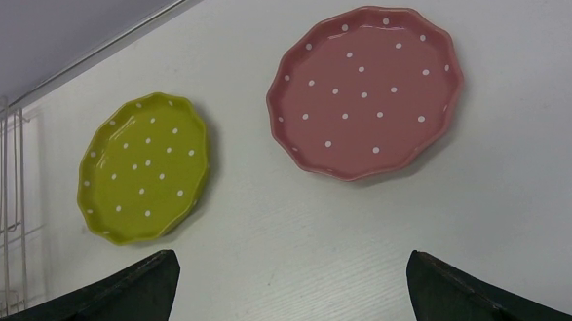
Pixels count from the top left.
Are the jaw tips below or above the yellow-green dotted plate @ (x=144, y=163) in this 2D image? below
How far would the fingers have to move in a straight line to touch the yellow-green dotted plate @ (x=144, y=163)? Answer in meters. 0.380
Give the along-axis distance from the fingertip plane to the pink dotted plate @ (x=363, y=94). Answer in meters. 0.264
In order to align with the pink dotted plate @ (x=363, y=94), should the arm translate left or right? right
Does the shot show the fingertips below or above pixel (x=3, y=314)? above
